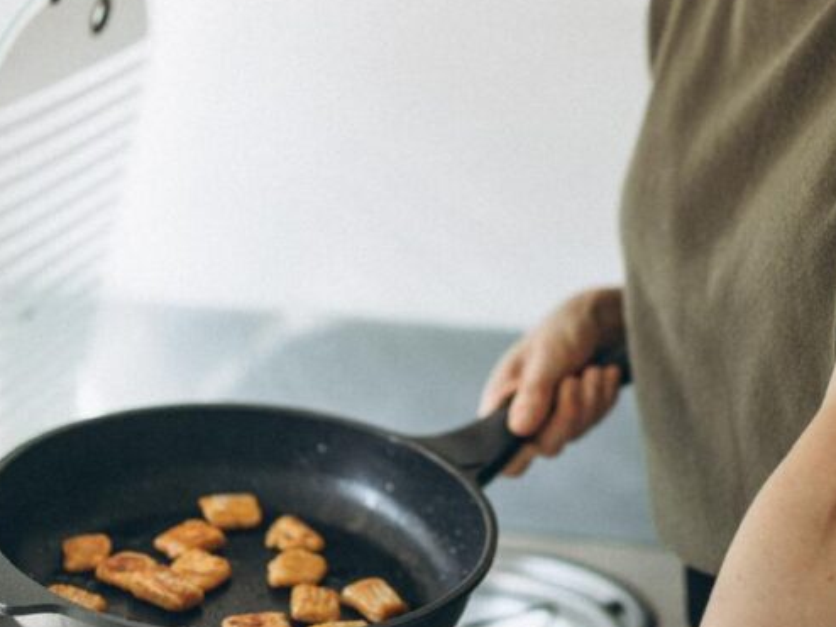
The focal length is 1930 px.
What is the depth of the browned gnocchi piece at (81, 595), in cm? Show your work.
Opposite edges: (50, 585), (107, 608)
Physical size ≈ 3.7 cm
Size in the image = sqrt((107 - 50)^2 + (608 - 585)^2) = 61 px
Distance from the camera = focal length * physical size / size in the image = 1930 * 3.7 / 61 = 117.1 cm
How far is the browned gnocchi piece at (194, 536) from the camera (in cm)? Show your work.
Opposite edges: (153, 544), (223, 533)
Physical size ≈ 4.7 cm
Size in the image = sqrt((223 - 153)^2 + (544 - 533)^2) = 71 px
Distance from the camera = focal length * physical size / size in the image = 1930 * 4.7 / 71 = 127.8 cm
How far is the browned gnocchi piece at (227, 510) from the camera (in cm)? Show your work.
Opposite edges: (200, 514), (263, 511)
Physical size ≈ 4.2 cm
Size in the image = sqrt((263 - 200)^2 + (514 - 511)^2) = 63 px
Distance from the camera = focal length * physical size / size in the image = 1930 * 4.2 / 63 = 128.7 cm
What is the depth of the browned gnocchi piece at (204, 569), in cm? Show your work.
Opposite edges: (170, 567), (231, 567)
Physical size ≈ 3.9 cm
Size in the image = 231 - 170 = 61 px
Distance from the camera = focal length * physical size / size in the image = 1930 * 3.9 / 61 = 123.4 cm
